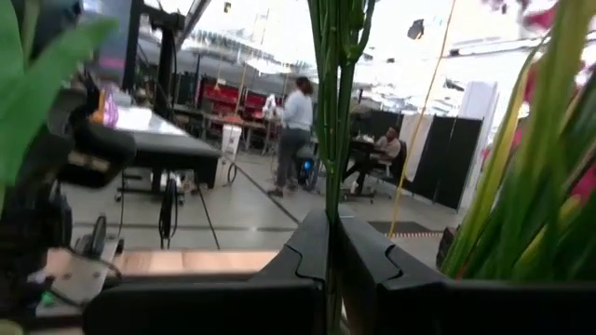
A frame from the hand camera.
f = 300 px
What's the distance from my viewpoint to the surface at (78,245)? Tell me briefly.
Answer:
It's 0.44m away.
I want to know how far the surface at (399,97) is from the camera. Tell me briefly.
Answer:
Around 4.87m.
For the log: distance between the surface at (256,133) and the surface at (101,269)? Tell me briefly.
Answer:
My estimate is 5.05m.
Tell me which of the surface at (147,239) and the surface at (256,133) is more distant from the lens. Tell me briefly.
Answer:
The surface at (256,133).
the depth at the surface at (370,316)? Tell me briefly.
Answer:
It's roughly 0.06m from the lens.
Along the viewing direction, how far away is the surface at (101,269)? Tell me briefly.
Answer:
0.40m from the camera.
